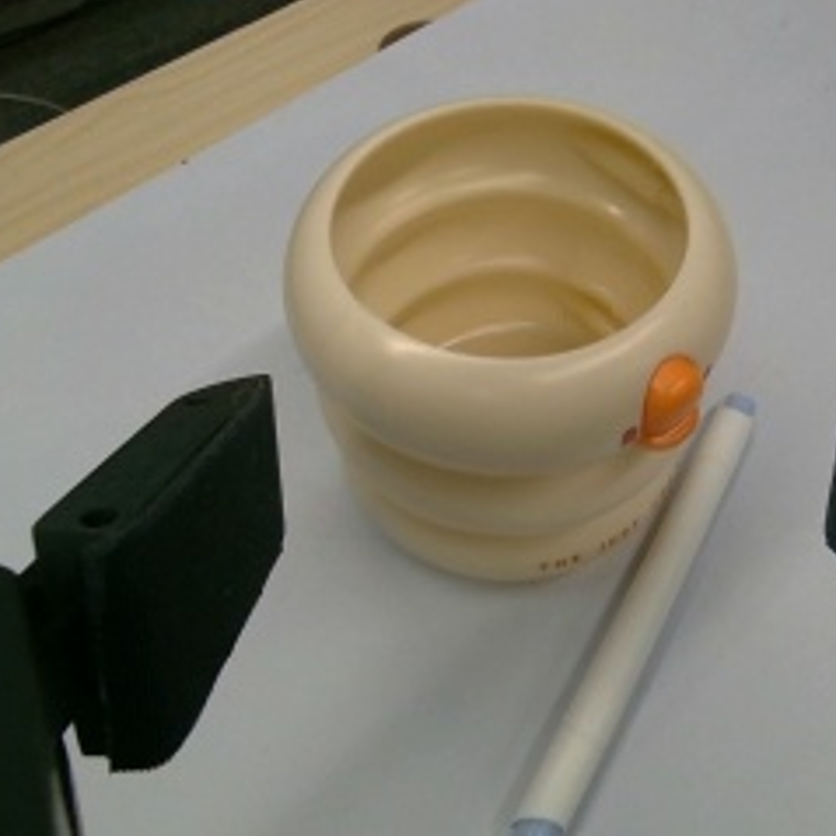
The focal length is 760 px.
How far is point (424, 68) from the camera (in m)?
0.349
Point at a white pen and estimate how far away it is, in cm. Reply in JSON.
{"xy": [631, 627], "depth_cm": 21.1}
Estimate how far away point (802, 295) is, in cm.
27.8
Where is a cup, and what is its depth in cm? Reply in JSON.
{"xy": [515, 327], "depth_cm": 22.6}
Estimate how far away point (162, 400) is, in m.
0.257
